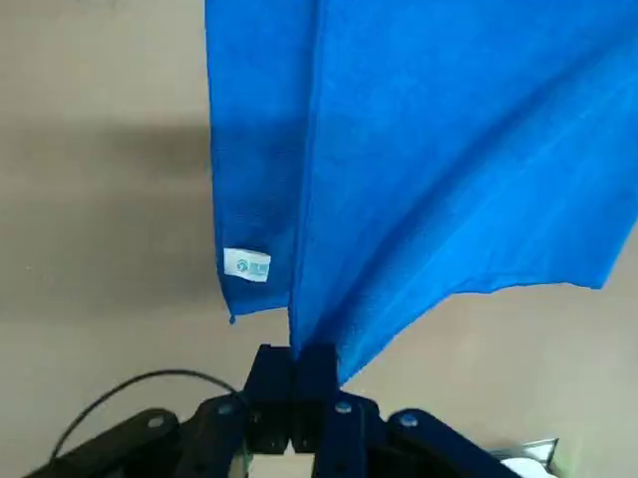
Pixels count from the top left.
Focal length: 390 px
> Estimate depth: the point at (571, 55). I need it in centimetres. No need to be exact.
26 centimetres
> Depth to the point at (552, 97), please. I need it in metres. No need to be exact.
0.27 metres
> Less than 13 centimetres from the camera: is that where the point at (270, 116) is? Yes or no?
no
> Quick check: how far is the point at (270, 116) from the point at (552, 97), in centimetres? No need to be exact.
20 centimetres
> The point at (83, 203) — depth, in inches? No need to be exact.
10 inches
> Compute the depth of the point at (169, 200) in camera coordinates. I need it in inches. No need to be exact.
10 inches
